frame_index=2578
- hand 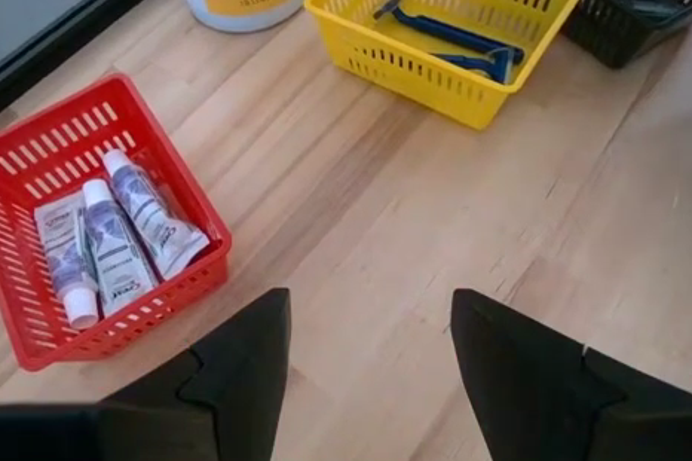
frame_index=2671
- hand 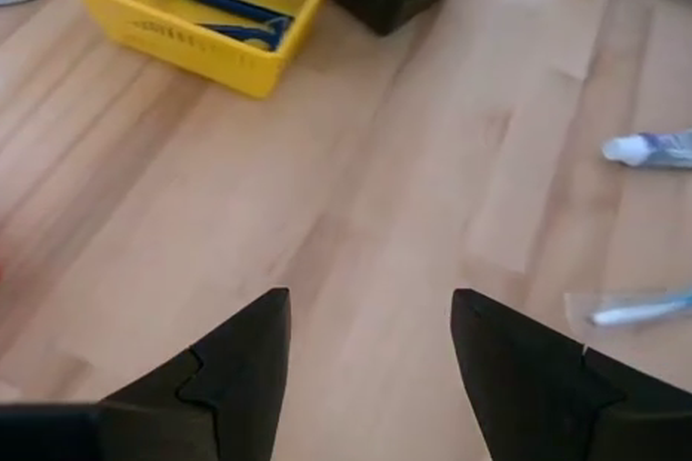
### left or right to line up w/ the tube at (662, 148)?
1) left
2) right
2)

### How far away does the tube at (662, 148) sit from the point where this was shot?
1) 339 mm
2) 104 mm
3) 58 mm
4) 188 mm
1)

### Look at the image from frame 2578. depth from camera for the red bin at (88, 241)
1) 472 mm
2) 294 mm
2)

